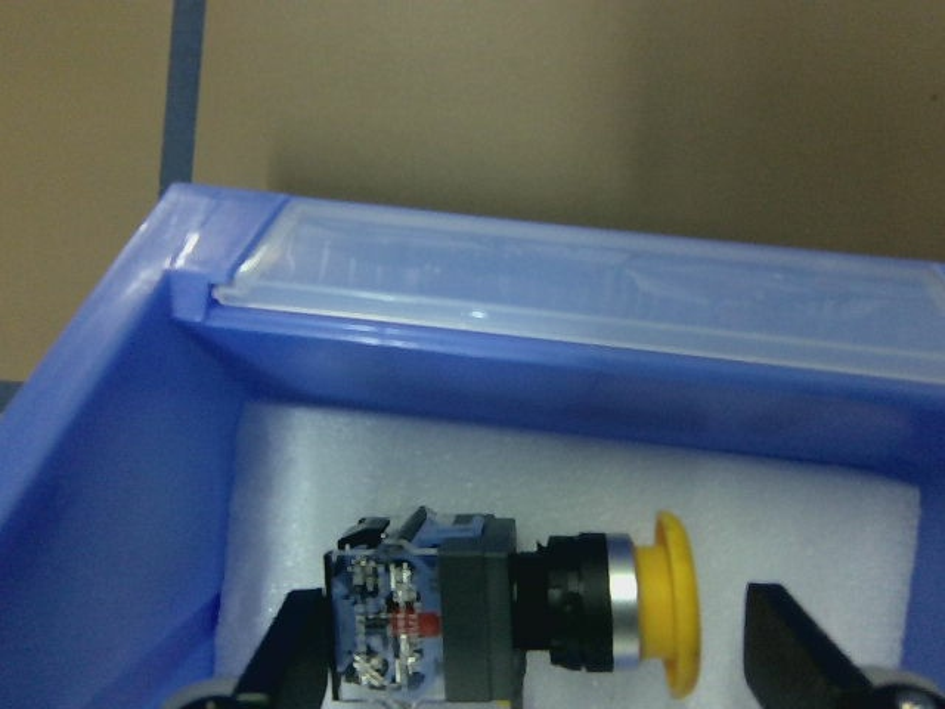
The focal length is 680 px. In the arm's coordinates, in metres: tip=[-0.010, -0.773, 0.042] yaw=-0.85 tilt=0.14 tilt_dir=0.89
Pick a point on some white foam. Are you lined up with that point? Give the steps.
White foam: pixel (829, 532)
Where the gripper would land: (529, 602)
Error right in the image ≈ 0.077 m
Error up in the image ≈ 0.012 m
Image right, in the arm's axes = (cos(yaw), sin(yaw)) = (cos(-0.85), sin(-0.85)) = (0.660, -0.751)
Image up, in the arm's axes = (-sin(yaw), cos(yaw)) = (0.751, 0.660)
Move = error right × image right + error up × image up = 0.077 × (0.660, -0.751) + 0.012 × (0.751, 0.660) = (0.060, -0.050) m
New position = tip + move = (-0.010, -0.773) + (0.060, -0.050) = (0.050, -0.823) m
Length of the move = √(0.060² + (-0.050)²) = 0.078 m
Lined up (within 0.02 m)? 0.078 ≥ 0.02, so no
